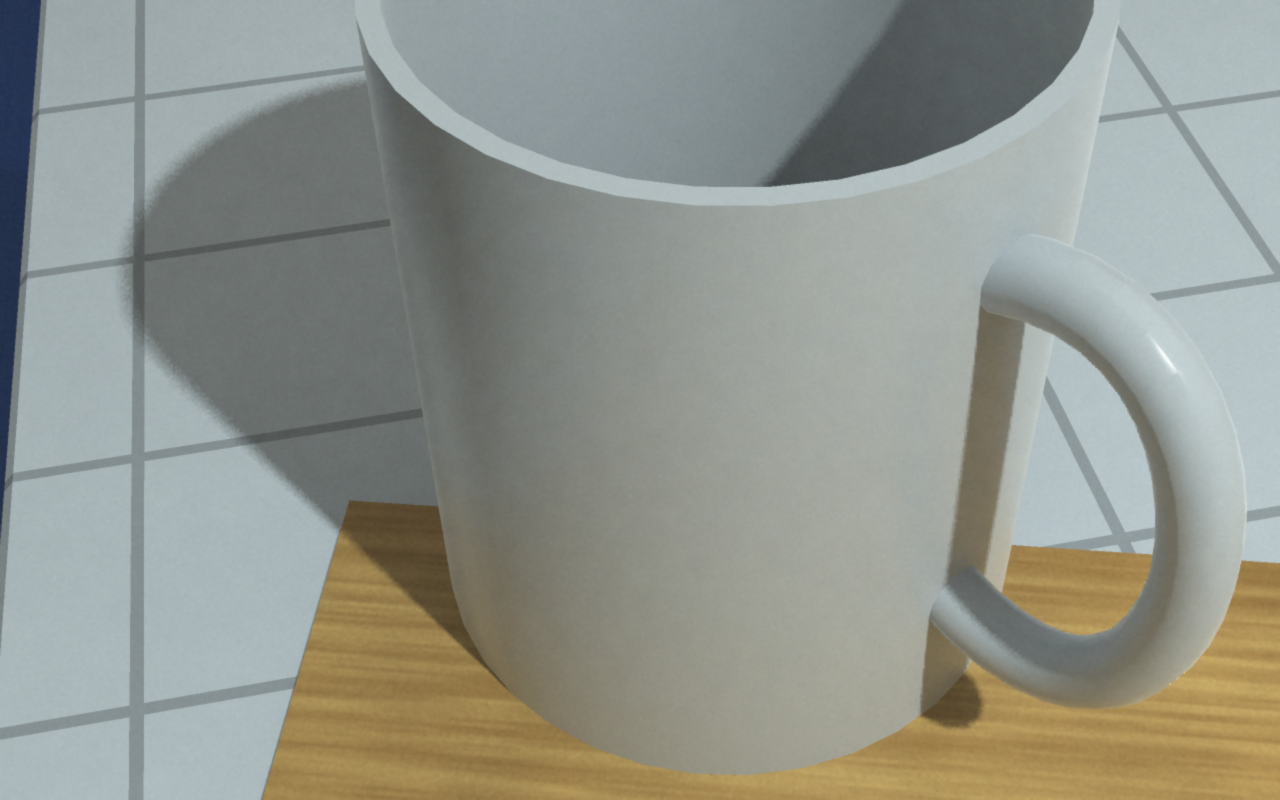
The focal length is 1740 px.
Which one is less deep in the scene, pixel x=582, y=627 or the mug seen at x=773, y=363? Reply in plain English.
The mug seen at x=773, y=363, it seems.
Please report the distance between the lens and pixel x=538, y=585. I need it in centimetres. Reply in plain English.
Pixel x=538, y=585 sits about 24.0 centimeters away.
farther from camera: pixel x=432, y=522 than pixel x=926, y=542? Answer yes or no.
yes
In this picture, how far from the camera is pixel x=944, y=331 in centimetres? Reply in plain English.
20.1 centimeters.
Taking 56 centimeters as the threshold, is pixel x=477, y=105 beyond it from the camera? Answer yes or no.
no
